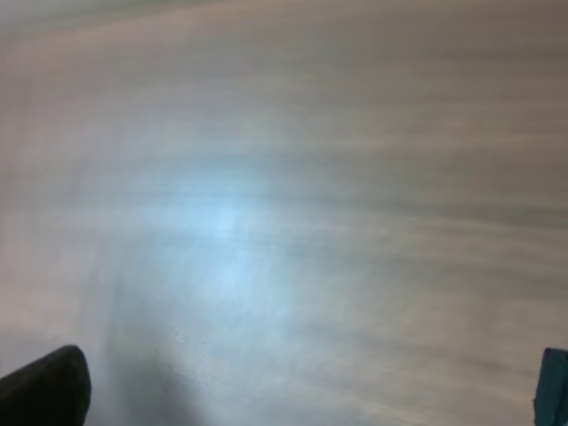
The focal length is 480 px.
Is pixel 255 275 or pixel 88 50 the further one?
pixel 88 50

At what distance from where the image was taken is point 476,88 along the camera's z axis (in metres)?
0.363

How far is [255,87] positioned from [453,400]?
0.325 metres

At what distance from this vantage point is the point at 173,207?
474 millimetres

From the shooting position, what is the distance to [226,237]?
436 mm

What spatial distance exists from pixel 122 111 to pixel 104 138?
3.6cm

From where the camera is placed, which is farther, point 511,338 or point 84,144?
point 84,144

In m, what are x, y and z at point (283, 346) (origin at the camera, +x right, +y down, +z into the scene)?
(0.000, 0.106, 0.383)

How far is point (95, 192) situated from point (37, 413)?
0.479m

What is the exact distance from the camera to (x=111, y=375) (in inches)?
17.89

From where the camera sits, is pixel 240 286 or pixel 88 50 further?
pixel 88 50

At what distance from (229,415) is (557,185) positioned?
1.002ft

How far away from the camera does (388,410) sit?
1.094 feet

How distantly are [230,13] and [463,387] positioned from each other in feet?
1.392

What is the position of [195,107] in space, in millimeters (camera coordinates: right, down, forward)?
(-90, -109, 496)

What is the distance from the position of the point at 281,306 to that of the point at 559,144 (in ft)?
0.804

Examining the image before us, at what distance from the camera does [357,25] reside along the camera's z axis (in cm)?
43.0

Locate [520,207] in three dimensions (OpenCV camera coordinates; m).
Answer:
(0.169, -0.004, 0.326)

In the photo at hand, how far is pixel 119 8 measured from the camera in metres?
0.584

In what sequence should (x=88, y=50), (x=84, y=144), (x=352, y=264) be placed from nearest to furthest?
(x=352, y=264)
(x=84, y=144)
(x=88, y=50)

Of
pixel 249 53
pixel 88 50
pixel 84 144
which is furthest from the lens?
pixel 88 50

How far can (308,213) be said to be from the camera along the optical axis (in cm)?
40.4

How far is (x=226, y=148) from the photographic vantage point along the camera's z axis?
0.463 meters
